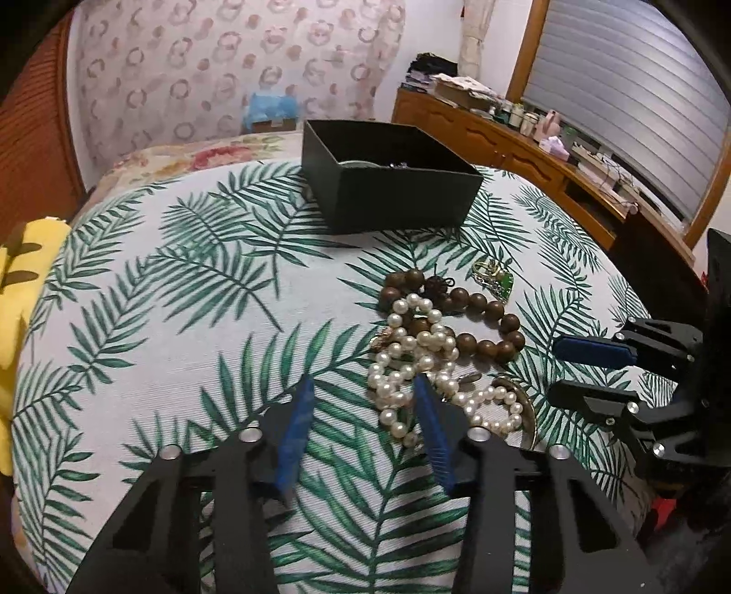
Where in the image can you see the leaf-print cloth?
[183, 320]

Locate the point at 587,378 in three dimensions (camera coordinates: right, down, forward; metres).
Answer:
(0.171, 0.052, 0.162)

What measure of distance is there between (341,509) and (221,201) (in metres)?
0.247

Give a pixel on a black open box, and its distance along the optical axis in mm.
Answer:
[389,178], 177 mm

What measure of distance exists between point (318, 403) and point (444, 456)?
71mm

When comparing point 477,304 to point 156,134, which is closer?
point 477,304

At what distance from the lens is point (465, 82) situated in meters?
1.255

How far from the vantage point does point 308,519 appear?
0.092 meters

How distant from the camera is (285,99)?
4.819ft

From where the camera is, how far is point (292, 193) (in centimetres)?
23.3

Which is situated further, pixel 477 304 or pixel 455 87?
pixel 455 87

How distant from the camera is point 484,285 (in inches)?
7.84

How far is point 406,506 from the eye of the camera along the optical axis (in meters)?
0.102

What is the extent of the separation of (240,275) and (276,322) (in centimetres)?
4.5

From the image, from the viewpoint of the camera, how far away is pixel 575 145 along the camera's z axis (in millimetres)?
1085

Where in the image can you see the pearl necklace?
[414, 366]

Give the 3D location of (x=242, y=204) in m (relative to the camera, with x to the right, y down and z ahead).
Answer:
(-0.105, -0.091, 0.212)

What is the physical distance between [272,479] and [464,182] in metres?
0.226

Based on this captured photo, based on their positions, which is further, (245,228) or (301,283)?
(245,228)

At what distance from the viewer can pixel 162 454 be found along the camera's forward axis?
60 millimetres

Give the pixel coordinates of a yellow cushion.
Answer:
[18, 320]
